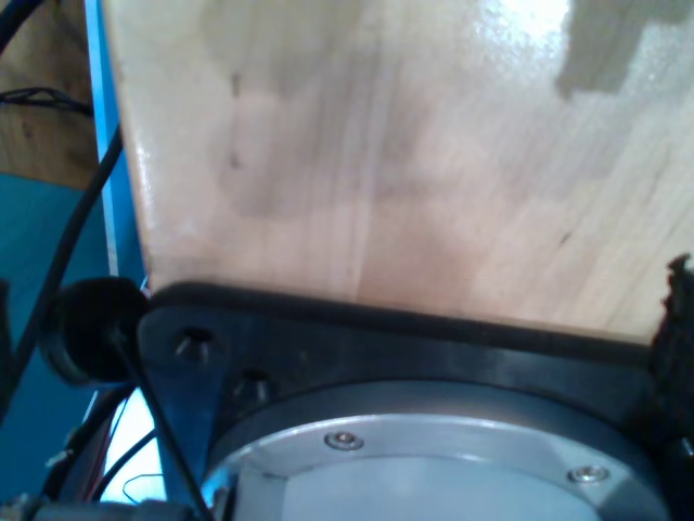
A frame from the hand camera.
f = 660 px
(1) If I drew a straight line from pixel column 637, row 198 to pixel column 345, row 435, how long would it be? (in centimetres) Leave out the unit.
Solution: 7.5
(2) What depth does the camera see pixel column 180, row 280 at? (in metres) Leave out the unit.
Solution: 0.136
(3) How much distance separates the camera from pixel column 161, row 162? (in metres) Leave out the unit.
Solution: 0.115
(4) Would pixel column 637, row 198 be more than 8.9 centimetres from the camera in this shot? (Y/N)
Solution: Y
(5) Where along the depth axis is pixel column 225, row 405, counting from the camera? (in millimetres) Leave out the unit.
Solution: 157
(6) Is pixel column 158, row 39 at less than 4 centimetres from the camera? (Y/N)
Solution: N
